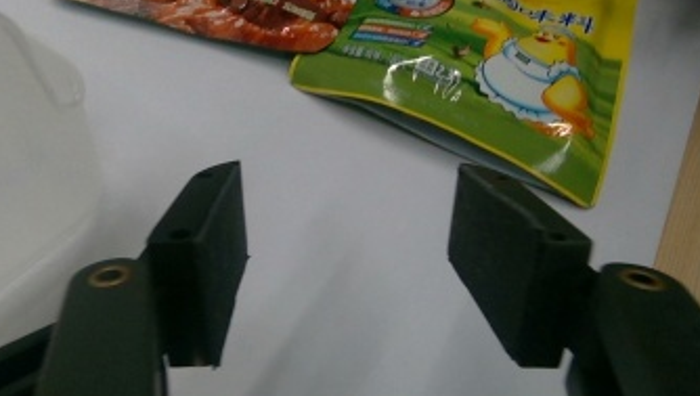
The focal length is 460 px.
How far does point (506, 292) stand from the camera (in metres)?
0.091

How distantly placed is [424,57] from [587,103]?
81 mm

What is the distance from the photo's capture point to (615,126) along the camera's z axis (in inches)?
8.80

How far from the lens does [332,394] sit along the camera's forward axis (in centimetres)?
14.2

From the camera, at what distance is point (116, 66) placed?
0.218 metres

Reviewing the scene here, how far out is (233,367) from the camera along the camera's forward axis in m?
0.142

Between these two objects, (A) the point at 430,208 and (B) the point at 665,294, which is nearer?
(B) the point at 665,294

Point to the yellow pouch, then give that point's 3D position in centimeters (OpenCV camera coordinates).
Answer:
(491,53), at (6.6, -6.8, 22.1)

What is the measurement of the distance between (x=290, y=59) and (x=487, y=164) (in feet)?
0.371

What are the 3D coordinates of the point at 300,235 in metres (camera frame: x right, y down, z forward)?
(-0.019, 0.015, 0.176)

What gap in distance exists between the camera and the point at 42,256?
0.481 feet

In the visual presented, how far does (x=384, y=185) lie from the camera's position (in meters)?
0.198

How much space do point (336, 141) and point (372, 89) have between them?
0.028 m

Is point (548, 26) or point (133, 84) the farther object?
point (548, 26)

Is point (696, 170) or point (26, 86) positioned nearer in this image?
point (26, 86)

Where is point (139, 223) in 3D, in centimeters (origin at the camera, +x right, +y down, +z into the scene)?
(-8.1, 1.0, 16.8)

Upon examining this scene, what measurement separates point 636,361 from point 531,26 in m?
0.224

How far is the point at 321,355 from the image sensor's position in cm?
14.9
